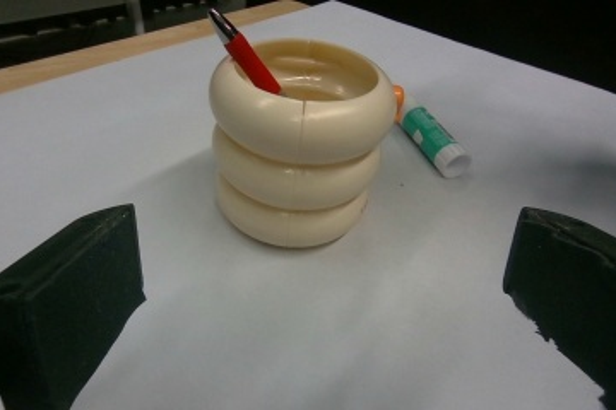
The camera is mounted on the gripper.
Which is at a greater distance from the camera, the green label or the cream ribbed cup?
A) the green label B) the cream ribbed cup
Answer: A
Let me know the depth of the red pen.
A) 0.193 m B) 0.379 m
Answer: A
